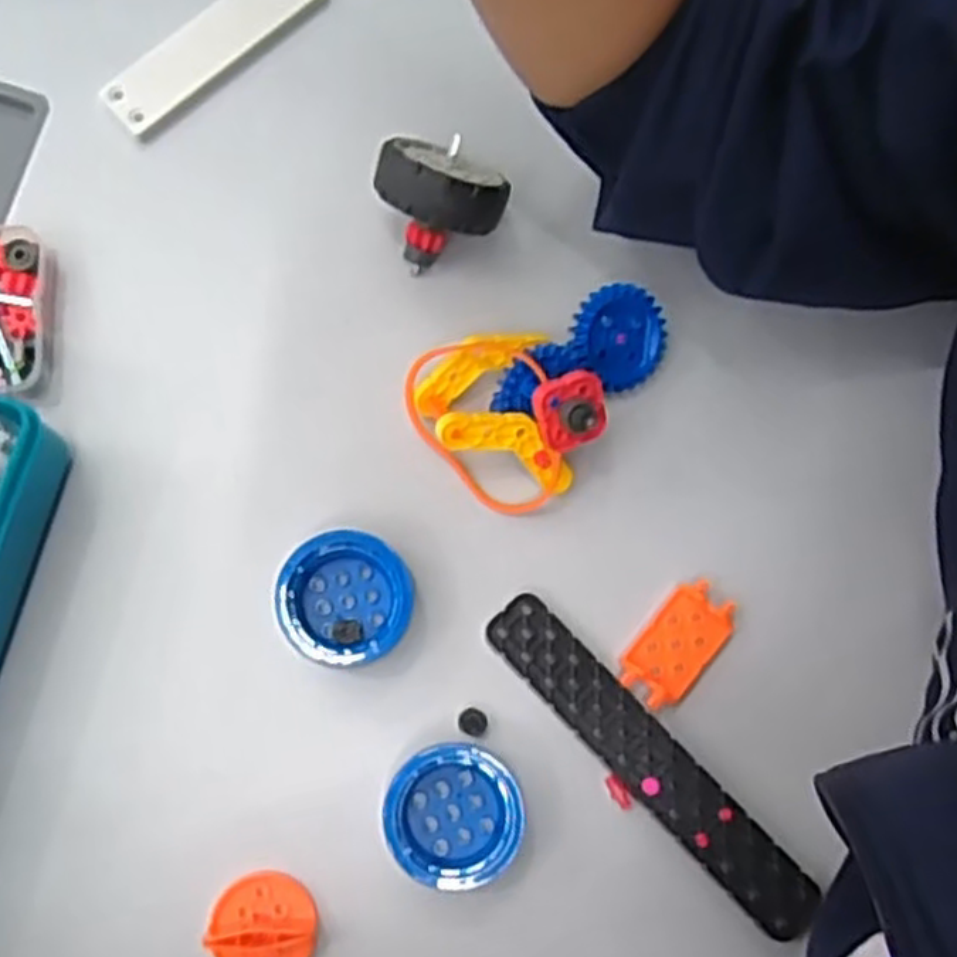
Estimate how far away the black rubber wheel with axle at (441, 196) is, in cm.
36.4
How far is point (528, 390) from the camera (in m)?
0.340
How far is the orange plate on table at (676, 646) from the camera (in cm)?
35.9
